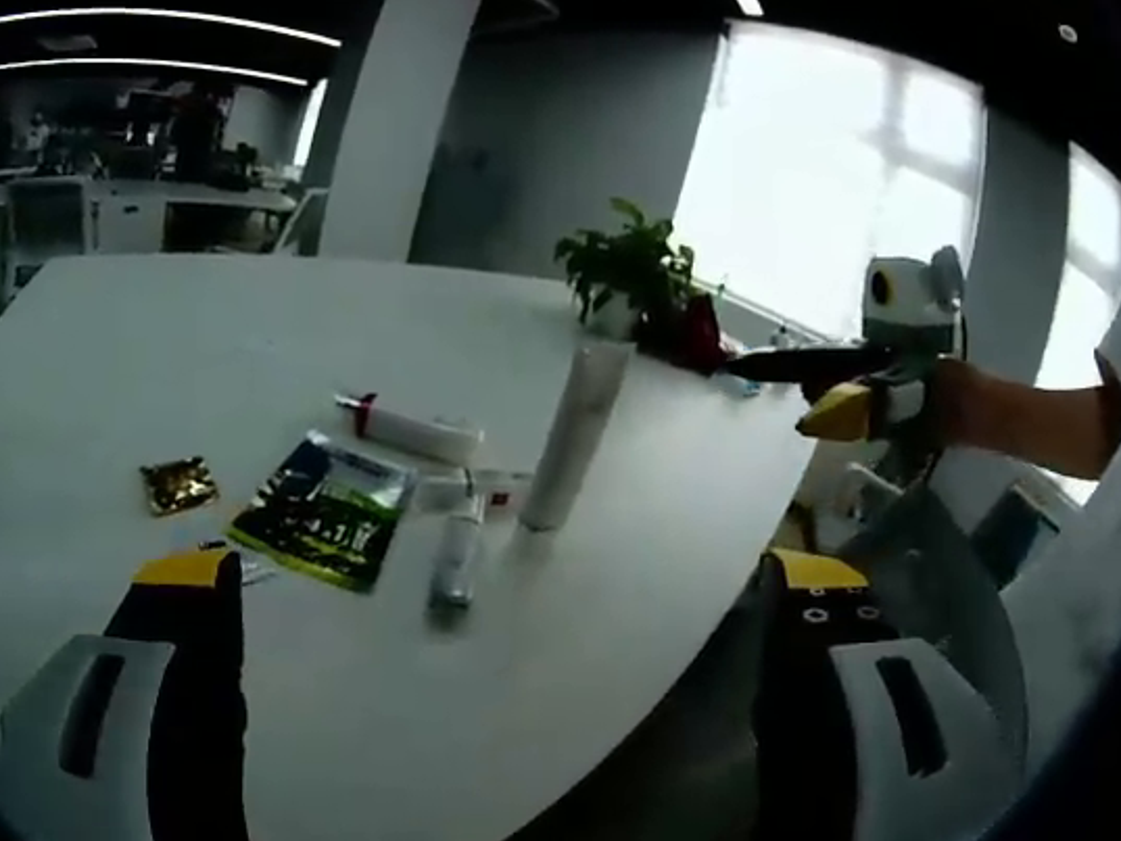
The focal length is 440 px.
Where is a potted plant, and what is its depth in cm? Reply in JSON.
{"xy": [629, 276], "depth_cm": 104.9}
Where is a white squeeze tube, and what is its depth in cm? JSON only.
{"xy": [598, 374], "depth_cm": 29.0}
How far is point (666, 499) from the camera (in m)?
0.471
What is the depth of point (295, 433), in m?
0.407
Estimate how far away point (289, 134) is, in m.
4.904
